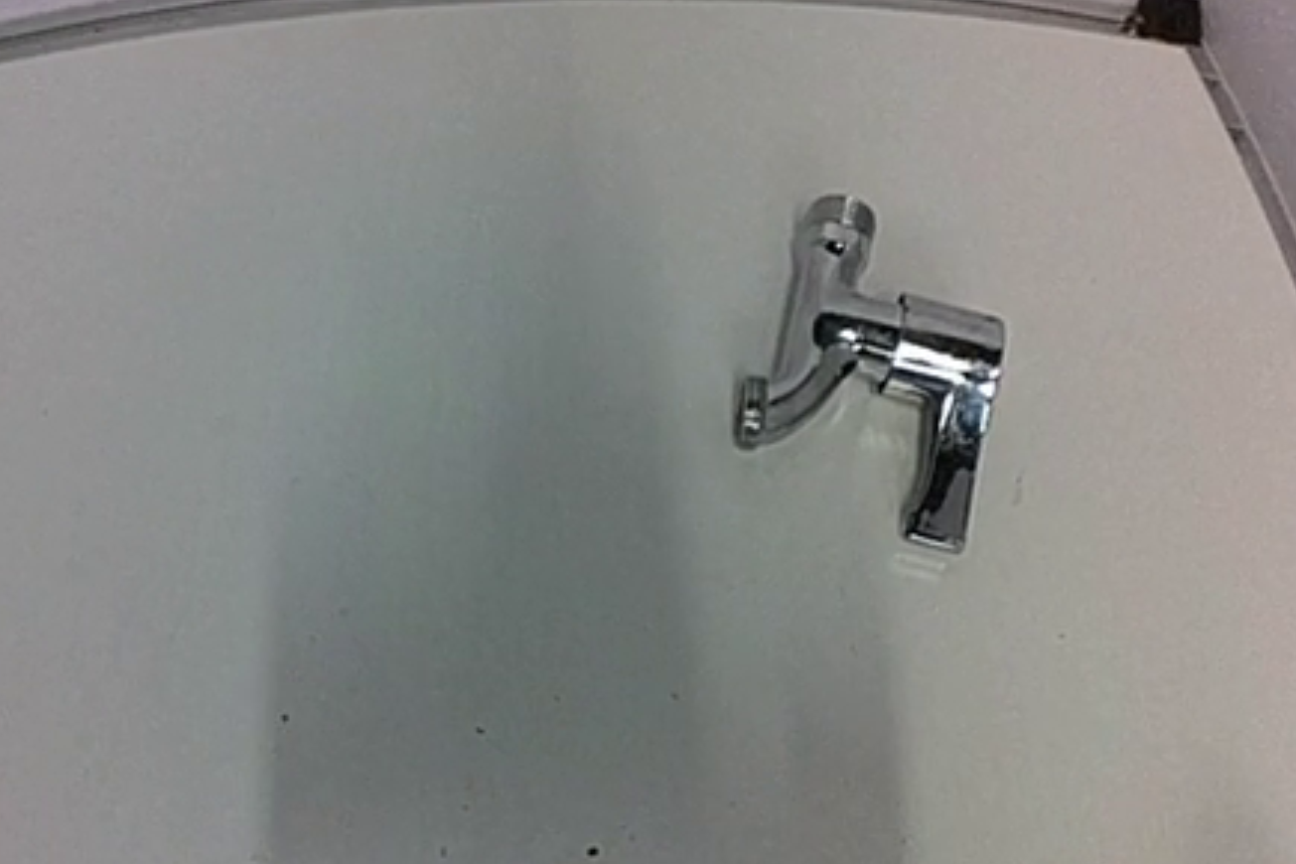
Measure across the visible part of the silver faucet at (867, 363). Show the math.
Physical size: about 6.0 cm
Edge pixels: (782, 333), (990, 408)
Apparent size = sqrt((990 - 782)^2 + (408 - 333)^2) = 221 px
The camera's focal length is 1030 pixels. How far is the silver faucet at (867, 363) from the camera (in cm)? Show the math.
Distance = focal length * physical size / apparent size = 1030 * 6.0 / 221 = 28.0 cm
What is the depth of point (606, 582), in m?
0.25
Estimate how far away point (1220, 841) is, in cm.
23.3
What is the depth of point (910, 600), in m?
0.26
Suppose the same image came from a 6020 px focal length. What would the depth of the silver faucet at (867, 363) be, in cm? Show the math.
Distance = focal length * physical size / apparent size = 6020 * 6.0 / 221 = 163.4 cm
